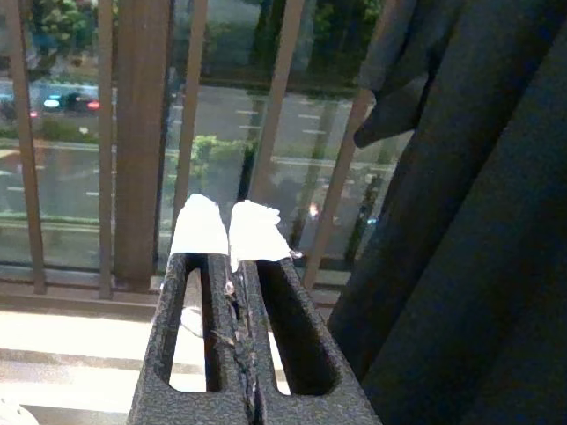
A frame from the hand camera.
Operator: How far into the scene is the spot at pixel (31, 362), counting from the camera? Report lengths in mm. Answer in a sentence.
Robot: From the viewpoint of this photo, the spot at pixel (31, 362) is 1091 mm away.
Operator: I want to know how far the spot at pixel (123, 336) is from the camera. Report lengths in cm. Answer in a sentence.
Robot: From the lens, the spot at pixel (123, 336) is about 107.8 cm away.
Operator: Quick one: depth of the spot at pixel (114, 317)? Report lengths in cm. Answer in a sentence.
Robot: In camera coordinates, the spot at pixel (114, 317) has a depth of 110.3 cm.
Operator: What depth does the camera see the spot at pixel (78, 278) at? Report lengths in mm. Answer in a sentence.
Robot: In camera coordinates, the spot at pixel (78, 278) has a depth of 1103 mm.
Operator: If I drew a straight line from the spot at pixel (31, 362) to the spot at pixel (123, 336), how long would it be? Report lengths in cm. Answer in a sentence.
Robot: Taking depth into account, the spot at pixel (31, 362) and the spot at pixel (123, 336) are 21.6 cm apart.
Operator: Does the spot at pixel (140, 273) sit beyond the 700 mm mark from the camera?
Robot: Yes.
